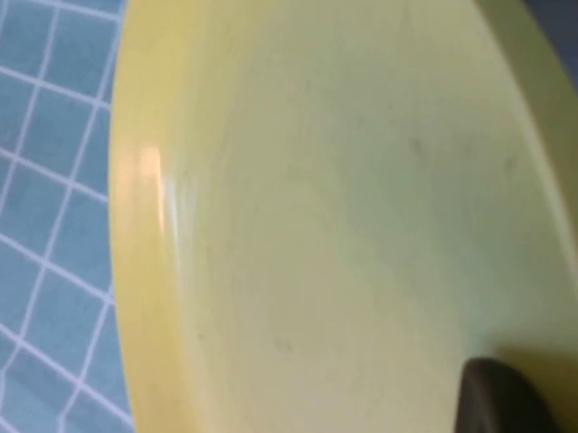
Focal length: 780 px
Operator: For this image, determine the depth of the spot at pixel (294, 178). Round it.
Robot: About 18 cm.
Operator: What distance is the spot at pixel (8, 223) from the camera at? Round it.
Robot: About 39 cm.
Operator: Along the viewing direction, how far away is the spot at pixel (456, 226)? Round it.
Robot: About 14 cm.
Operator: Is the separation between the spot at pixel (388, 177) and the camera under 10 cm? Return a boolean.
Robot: False
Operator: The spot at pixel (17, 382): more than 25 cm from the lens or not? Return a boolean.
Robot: True
